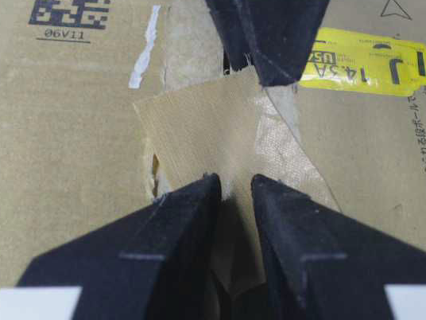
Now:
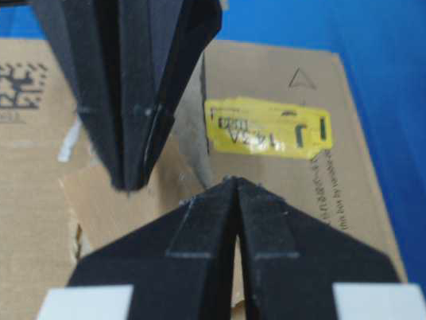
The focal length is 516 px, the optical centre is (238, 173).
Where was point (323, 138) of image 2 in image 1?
[422, 74]
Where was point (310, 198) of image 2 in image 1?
[409, 140]
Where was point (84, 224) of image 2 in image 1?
[161, 157]
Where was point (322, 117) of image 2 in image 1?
[419, 51]
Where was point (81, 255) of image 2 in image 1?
[158, 190]
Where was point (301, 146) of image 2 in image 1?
[397, 82]
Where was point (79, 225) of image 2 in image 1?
[155, 158]
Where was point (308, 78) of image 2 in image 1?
[402, 8]
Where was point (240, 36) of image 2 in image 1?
out of view
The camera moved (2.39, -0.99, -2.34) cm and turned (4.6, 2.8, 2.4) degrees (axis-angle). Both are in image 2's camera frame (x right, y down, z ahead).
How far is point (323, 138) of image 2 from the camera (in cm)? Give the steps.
Same point in image 1: (422, 74)
Lens distortion: small
Without the rotation = (422, 74) rotated by (-4.6, -2.8, -2.4) degrees = (389, 111)
Disparity in x = 389 - 323 = 66 px
Pixels from centre = 389 - 238 = 151 px
Depth = (focal length * move right - pixels from centre * move ahead) / disparity = (516 * 2.39 - 151 * (-2.34)) / 66 = (1233.24 - (-353.34)) / 66 = 1586.58 / 66 = 24.0 cm
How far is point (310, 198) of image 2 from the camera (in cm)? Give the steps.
Same point in image 1: (409, 140)
Lens distortion: small
Without the rotation = (409, 140) rotated by (-4.6, -2.8, -2.4) degrees = (380, 175)
Disparity in x = 380 - 310 = 70 px
Pixels from centre = 380 - 238 = 142 px
Depth = (focal length * move right - pixels from centre * move ahead) / disparity = (516 * 2.39 - 142 * (-2.34)) / 70 = (1233.24 - (-332.28)) / 70 = 1565.52 / 70 = 22.4 cm
